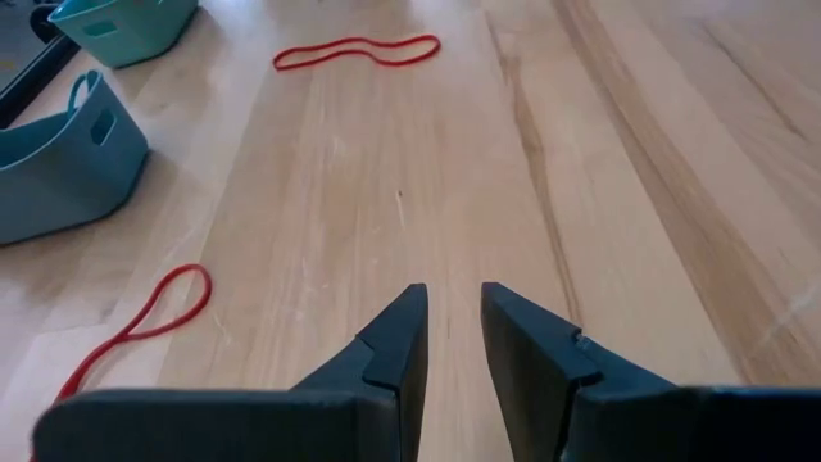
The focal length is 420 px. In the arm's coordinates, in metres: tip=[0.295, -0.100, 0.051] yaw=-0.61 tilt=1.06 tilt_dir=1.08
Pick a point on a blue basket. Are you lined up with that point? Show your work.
Blue basket: pixel (72, 155)
Spot straight below the gripper: (474, 389)
Offset right in the image ≈ -0.222 m
Offset up in the image ≈ 0.139 m
Image right, in the arm's axes = (cos(yaw), sin(yaw)) = (cos(-0.61), sin(-0.61)) = (0.820, -0.573)
Image up, in the arm's axes = (-sin(yaw), cos(yaw)) = (0.573, 0.820)
Move = offset right × image right + offset up × image up = -0.222 × (0.820, -0.573) + 0.139 × (0.573, 0.820) = (-0.102, 0.241) m
New position = tip + move = (0.295, -0.100) + (-0.102, 0.241) = (0.193, 0.141) m
Distance to move = √((-0.102)² + 0.241²) = 0.262 m
Lined up (within 0.02 m)? 0.262 ≥ 0.02, so no
